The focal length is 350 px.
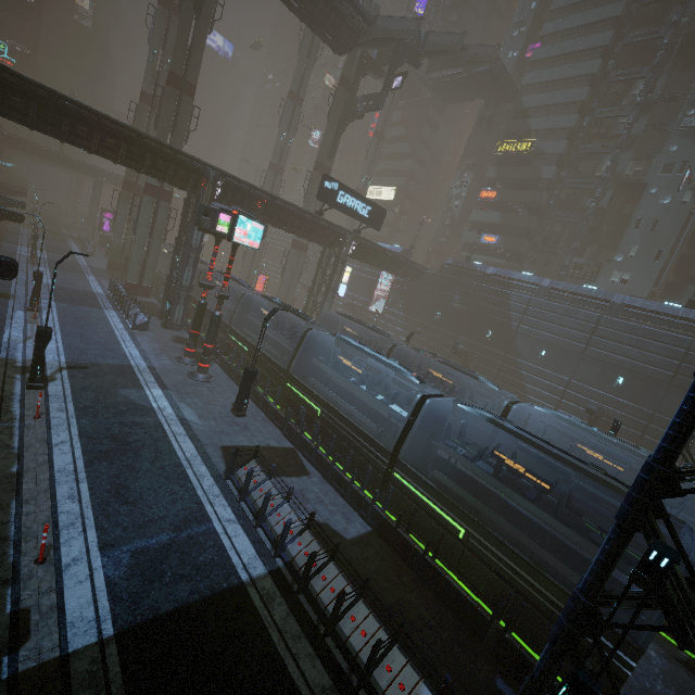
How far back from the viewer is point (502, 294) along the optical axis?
35656 mm

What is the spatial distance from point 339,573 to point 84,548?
247 inches

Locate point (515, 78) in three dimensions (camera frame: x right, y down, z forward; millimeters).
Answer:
(24065, -38551, 49844)

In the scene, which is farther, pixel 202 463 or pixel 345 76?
pixel 345 76

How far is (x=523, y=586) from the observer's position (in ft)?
33.2

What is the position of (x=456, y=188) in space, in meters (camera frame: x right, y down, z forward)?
(16.78, -24.46, 53.44)

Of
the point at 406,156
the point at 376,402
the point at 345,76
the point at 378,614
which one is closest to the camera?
the point at 378,614

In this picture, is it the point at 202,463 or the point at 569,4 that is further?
the point at 569,4

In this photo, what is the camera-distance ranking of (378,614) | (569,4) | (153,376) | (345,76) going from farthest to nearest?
(569,4), (345,76), (153,376), (378,614)

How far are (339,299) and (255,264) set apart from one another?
1324 centimetres

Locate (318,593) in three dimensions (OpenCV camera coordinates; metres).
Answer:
(-0.73, 6.28, 8.88)

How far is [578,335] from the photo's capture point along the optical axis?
30.5 metres

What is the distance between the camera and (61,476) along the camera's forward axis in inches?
401

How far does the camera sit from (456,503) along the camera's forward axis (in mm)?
11836

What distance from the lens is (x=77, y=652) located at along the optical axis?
6.48 meters

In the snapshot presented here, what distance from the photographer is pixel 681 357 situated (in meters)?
25.8

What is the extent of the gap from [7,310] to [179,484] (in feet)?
59.2

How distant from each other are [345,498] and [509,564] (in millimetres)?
5819

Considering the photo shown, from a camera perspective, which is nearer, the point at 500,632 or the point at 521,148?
the point at 500,632

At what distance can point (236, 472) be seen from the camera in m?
12.4

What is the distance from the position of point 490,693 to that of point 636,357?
28.5 m

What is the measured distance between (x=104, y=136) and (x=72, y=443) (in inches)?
730

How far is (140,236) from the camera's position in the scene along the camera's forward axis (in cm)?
3138
